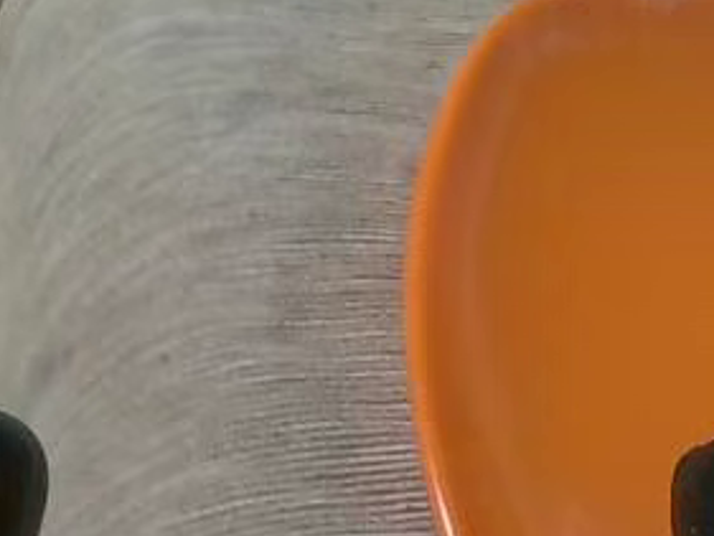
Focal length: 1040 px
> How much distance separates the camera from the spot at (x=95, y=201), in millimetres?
The distance from the camera to the spot at (x=95, y=201) is 175 millimetres.
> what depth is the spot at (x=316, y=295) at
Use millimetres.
The depth of the spot at (x=316, y=295) is 154 millimetres.
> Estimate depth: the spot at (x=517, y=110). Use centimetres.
From the viewpoint of this photo, the spot at (x=517, y=110) is 17.9 centimetres away.
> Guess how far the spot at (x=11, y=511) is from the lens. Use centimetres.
From the viewpoint of this photo, the spot at (x=11, y=511) is 9.0 centimetres away.
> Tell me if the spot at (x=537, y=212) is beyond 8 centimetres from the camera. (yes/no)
yes
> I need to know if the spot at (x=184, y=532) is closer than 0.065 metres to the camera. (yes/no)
no
